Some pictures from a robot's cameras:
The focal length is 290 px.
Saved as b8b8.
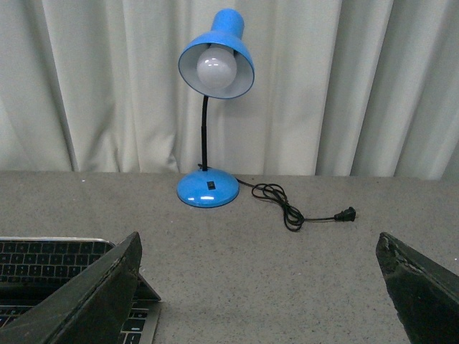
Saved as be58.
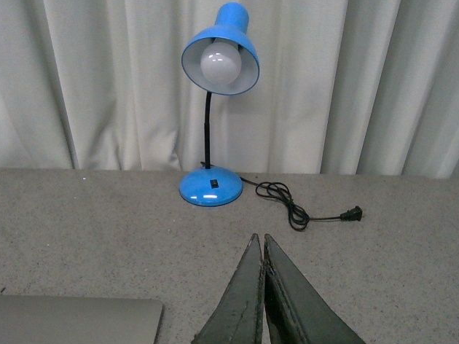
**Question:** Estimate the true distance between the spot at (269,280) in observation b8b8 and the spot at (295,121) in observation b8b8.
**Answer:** approx 362 mm

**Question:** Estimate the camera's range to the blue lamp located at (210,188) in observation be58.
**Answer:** 593 mm from the camera.

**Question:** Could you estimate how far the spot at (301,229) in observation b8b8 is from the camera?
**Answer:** Depth: 527 mm.

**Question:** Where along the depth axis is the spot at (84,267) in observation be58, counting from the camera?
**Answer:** Maybe 447 mm.

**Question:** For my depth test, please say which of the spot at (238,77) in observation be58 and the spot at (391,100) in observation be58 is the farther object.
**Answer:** The spot at (391,100) in observation be58 is further.

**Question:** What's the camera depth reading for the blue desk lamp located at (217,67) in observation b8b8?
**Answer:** Maybe 399 mm.

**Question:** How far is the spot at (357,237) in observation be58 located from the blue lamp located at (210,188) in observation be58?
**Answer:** It's about 288 mm.

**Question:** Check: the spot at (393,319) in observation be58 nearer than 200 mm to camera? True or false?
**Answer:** False

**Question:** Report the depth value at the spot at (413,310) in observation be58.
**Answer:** Somewhere near 382 mm.

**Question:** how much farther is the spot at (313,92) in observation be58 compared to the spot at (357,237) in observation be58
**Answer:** 95 mm farther.

